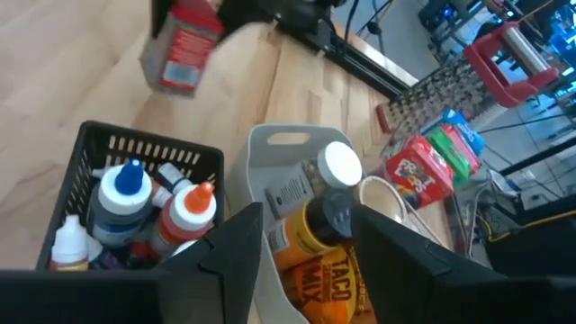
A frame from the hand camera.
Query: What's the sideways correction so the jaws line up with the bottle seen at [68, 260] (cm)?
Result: 13.5 cm to the left, roughly.
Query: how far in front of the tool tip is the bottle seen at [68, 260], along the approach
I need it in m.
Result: I'd say 0.040 m.
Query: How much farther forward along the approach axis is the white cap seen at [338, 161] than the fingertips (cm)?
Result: 15.4 cm ahead.
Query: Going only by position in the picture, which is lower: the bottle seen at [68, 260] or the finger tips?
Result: In the picture, the bottle seen at [68, 260] appears lower than the finger tips.
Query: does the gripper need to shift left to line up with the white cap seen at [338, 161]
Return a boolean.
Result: false
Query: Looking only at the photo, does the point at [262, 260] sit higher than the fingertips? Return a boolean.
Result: False.
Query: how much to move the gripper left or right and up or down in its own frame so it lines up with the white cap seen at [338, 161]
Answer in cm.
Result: It's 3.7 cm to the right and 3.5 cm down.
